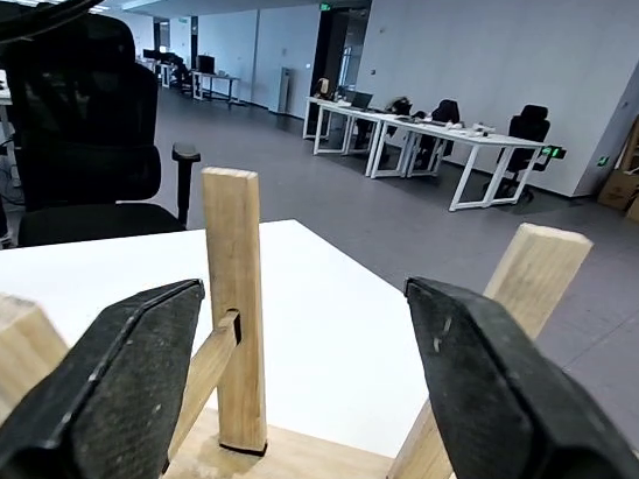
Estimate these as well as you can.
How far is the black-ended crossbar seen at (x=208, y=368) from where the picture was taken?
11.8 cm
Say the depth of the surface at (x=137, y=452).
6.1 cm
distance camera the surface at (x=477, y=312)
6.7 cm
